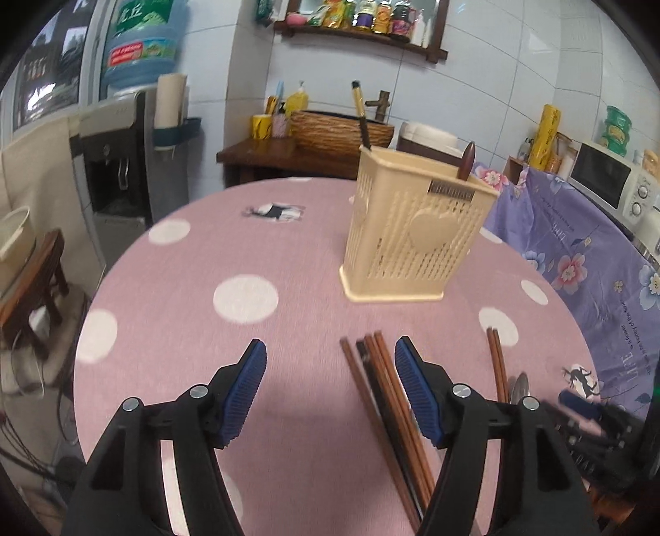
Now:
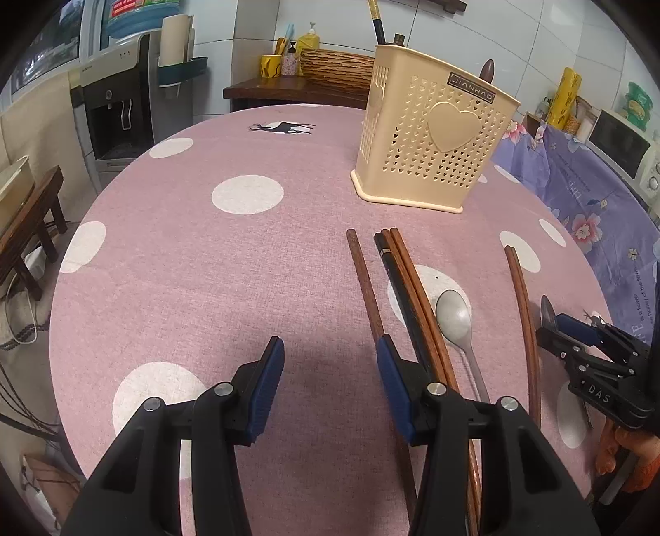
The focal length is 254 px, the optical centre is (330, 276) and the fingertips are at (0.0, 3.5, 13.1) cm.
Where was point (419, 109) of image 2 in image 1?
[400, 220]
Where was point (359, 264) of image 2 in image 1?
[347, 372]
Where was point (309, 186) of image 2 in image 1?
[301, 288]
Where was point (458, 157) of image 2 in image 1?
[437, 254]
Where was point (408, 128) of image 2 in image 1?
[390, 238]
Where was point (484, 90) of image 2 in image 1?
[463, 191]
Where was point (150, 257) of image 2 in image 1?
[164, 362]
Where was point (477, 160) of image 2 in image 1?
[456, 252]
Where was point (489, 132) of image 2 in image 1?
[468, 228]
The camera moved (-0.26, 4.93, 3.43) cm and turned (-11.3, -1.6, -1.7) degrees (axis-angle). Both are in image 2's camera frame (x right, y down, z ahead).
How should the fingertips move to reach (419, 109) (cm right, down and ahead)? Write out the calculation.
Same point in image 1: (400, 220)
Lens distortion: too large to triangulate
Depth ≈ 16.7 cm
Right of the camera ≈ 7.3 cm
Down from the camera ≈ -13.8 cm
Offset = (right, down, depth) - fingertips = (7.3, -13.8, 16.7) - (0.0, 3.5, 13.1) = (7.3, -17.3, 3.6) cm
Would closing now pinch that exact spot? no
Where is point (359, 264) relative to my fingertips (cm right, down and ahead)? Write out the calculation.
Same point in image 1: (347, 372)
Lens distortion: too large to triangulate
Depth ≈ 18.4 cm
Right of the camera = (x - centre x) × depth / focal length = (359 - 330) × 18.4 / 254 = 2.1 cm
Down from the camera = (y - centre y) × depth / focal length = (264 - 276) × 18.4 / 254 = -0.9 cm
Offset = (right, down, depth) - fingertips = (2.1, -0.9, 18.4) - (0.0, 3.5, 13.1) = (2.1, -4.4, 5.3) cm
Would closing now pinch that exact spot? no
